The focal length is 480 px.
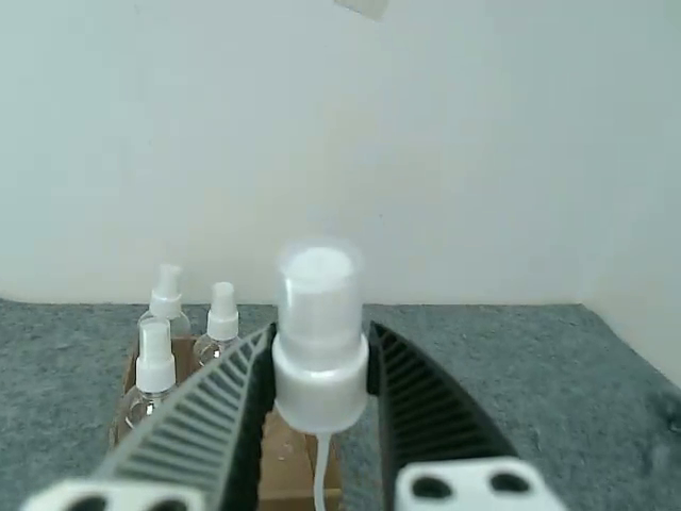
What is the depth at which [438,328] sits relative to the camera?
610mm

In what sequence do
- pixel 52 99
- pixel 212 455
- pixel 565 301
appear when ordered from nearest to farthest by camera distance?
pixel 212 455 < pixel 52 99 < pixel 565 301

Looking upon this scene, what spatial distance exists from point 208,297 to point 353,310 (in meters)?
0.505

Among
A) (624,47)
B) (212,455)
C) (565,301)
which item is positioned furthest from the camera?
(565,301)

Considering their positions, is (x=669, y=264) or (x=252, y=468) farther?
(x=669, y=264)

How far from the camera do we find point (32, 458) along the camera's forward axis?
0.347 meters

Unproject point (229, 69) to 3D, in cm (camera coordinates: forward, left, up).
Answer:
(46.4, 10.5, 17.9)

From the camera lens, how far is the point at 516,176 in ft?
2.118

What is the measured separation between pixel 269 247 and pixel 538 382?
36.2cm

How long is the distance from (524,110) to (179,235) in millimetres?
435

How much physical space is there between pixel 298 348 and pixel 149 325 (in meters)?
0.222

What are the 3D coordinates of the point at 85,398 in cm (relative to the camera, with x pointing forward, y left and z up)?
(39.8, 20.9, -11.8)

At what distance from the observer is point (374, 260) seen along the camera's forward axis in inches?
26.23

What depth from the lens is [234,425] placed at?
0.289ft

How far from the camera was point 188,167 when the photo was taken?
50.6 centimetres

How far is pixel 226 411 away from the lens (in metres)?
0.092

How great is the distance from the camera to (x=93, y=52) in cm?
41.8

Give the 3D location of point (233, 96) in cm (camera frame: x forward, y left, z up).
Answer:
(48.0, 10.5, 15.9)

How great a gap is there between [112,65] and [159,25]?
0.181ft

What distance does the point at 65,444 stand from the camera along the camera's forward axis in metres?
0.363

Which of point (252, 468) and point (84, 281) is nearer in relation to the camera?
point (252, 468)

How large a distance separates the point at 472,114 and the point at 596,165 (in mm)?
235

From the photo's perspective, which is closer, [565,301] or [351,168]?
[351,168]
